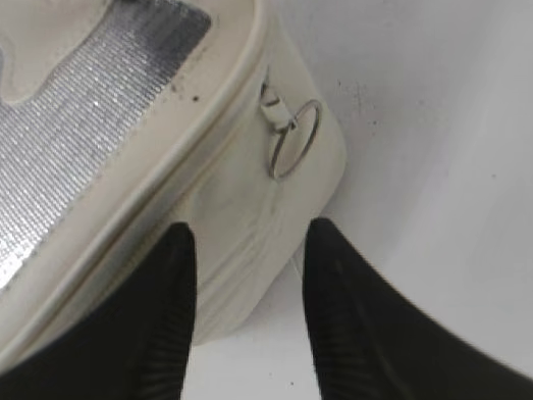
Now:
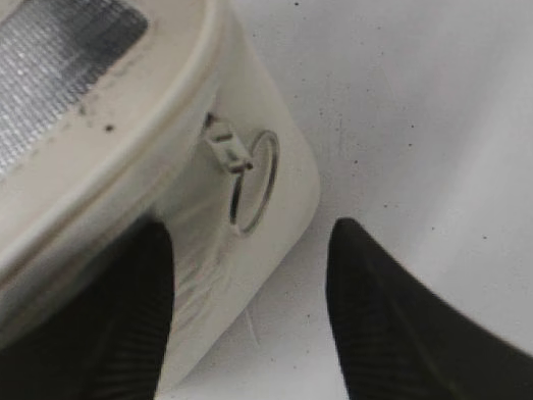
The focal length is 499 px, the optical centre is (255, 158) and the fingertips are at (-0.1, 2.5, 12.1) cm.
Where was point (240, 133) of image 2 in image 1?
[285, 99]
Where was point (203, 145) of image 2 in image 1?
[258, 109]
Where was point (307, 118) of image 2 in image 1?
[328, 88]
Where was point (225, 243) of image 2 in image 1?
[276, 195]
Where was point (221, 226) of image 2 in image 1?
[271, 180]
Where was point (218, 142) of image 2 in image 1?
[268, 106]
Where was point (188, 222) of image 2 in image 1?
[246, 176]
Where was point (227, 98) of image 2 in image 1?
[275, 71]
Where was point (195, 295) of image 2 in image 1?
[255, 239]
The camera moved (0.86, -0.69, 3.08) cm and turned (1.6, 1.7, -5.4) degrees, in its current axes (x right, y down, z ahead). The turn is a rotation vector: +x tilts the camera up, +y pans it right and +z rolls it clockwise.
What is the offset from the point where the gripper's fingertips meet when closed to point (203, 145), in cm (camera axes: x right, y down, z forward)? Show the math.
In image 1: (258, 109)
Lens distortion: small
Without the rotation = (258, 109) rotated by (-1.6, -1.7, 5.4) degrees = (247, 123)
Disparity in x = 247 − 203 = 44 px
Pixels from centre = 247 − 255 = -8 px
Depth = (focal length × move right − pixels from centre × move ahead) / disparity = (499 × 0.86 − (-8) × 3.08) / 44 = (429.14 − (-24.64)) / 44 = 453.78 / 44 = 10.3 cm
Right of the camera = (x − centre x) × depth / focal length = (203 − 255) × 10.3 / 499 = -1.1 cm
Down from the camera = (y − centre y) × depth / focal length = (145 − 158) × 10.3 / 499 = -0.3 cm
From the fingertips = (right, down, depth) − fingertips = (-1.1, -0.3, 10.3) − (-0.1, 2.5, 12.1) = (-1.0, -2.8, -1.8) cm
Between the fingers? no
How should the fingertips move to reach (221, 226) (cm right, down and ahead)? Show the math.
In image 1: (271, 180)
Lens distortion: small
Without the rotation = (271, 180) rotated by (-1.6, -1.7, 5.4) degrees = (253, 195)
Disparity in x = 253 − 221 = 32 px
Pixels from centre = 253 − 255 = -2 px
Depth = (focal length × move right − pixels from centre × move ahead) / disparity = (499 × 0.86 − (-2) × 3.08) / 32 = (429.14 − (-6.16)) / 32 = 435.3 / 32 = 13.6 cm
Right of the camera = (x − centre x) × depth / focal length = (221 − 255) × 13.6 / 499 = -0.9 cm
Down from the camera = (y − centre y) × depth / focal length = (226 − 158) × 13.6 / 499 = 1.9 cm
From the fingertips = (right, down, depth) − fingertips = (-0.9, 1.9, 13.6) − (-0.1, 2.5, 12.1) = (-0.8, -0.6, 1.5) cm
Between the fingers? no
